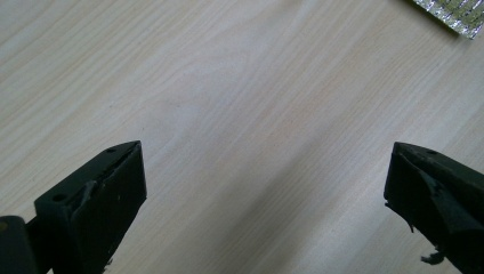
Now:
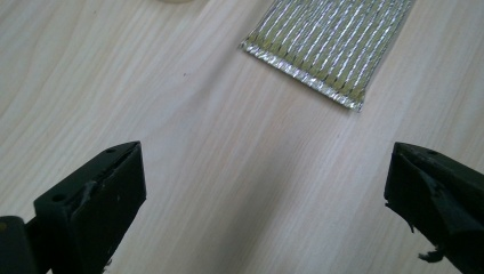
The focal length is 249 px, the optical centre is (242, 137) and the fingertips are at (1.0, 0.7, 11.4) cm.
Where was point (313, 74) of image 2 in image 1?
out of view
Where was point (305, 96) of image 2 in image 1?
[408, 16]
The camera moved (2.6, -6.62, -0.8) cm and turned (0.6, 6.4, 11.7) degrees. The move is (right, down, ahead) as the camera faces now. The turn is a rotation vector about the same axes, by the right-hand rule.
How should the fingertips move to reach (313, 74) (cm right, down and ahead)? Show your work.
Match in image 1: out of view, so can't triangulate
Estimated depth ≈ 18.2 cm
Right of the camera = (x - centre x) × depth / focal length = (313 - 242) × 18.2 / 249 = 5.2 cm
Down from the camera = (y - centre y) × depth / focal length = (74 - 137) × 18.2 / 249 = -4.6 cm
Offset = (right, down, depth) - fingertips = (5.2, -4.6, 18.2) - (1.0, 0.7, 11.4) = (4.2, -5.3, 6.8) cm
Between the fingers? no
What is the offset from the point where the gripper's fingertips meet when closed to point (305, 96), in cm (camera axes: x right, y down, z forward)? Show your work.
Match in image 1: (408, 16)
Lens distortion: small
With the camera's turn undone = (408, 16) rotated by (-0.6, -6.4, -11.7) degrees = (345, 0)
Disparity in y = 0 - 96 = -96 px
Pixels from centre = 0 - 137 = -137 px
Depth = (focal length × move down - pixels from centre × move ahead) / disparity = (249 × (-6.62) - (-137) × (-0.8)) / (-96) = (-1648.38 - 109.6) / (-96) = -1757.98 / (-96) = 18.3 cm
Right of the camera = (x - centre x) × depth / focal length = (305 - 242) × 18.3 / 249 = 4.6 cm
Down from the camera = (y - centre y) × depth / focal length = (96 - 137) × 18.3 / 249 = -3.0 cm
Offset = (right, down, depth) - fingertips = (4.6, -3.0, 18.3) - (1.0, 0.7, 11.4) = (3.6, -3.7, 6.9) cm
Between the fingers? no
